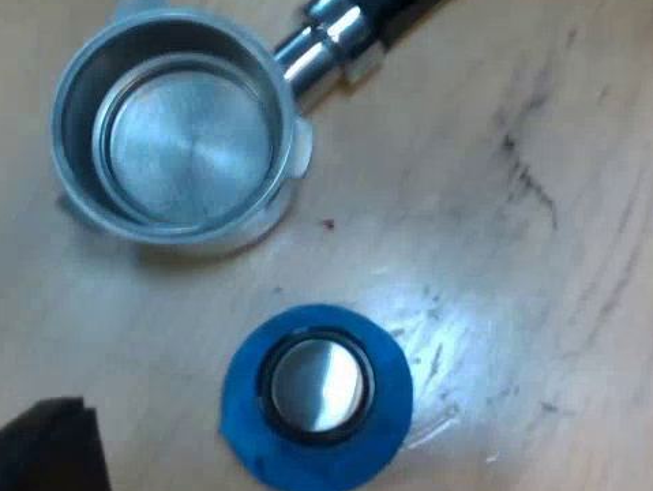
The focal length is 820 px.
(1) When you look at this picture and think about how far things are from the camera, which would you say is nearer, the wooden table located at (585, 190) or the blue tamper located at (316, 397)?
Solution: the blue tamper
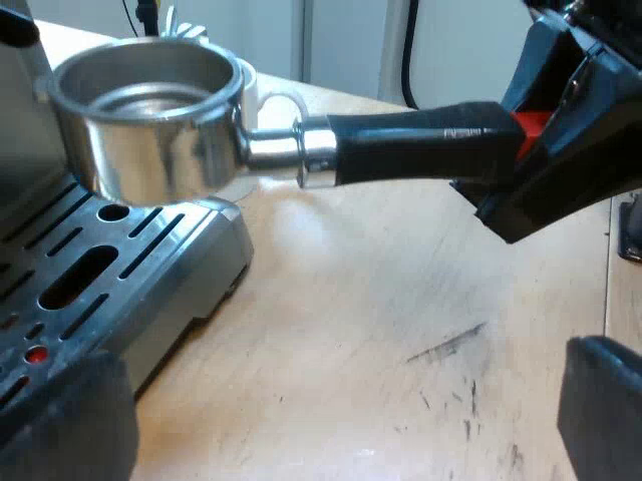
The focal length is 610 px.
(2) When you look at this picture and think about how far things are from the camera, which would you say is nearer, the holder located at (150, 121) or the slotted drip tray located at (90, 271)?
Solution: the holder
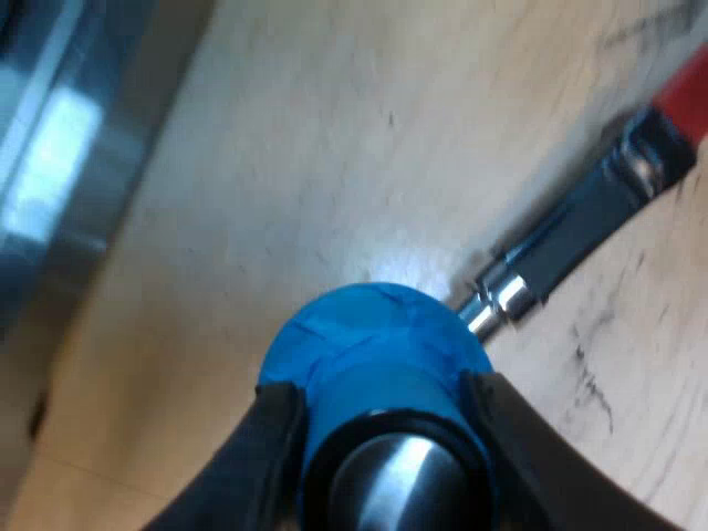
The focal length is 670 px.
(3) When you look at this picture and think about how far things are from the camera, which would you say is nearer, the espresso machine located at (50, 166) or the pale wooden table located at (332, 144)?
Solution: the espresso machine
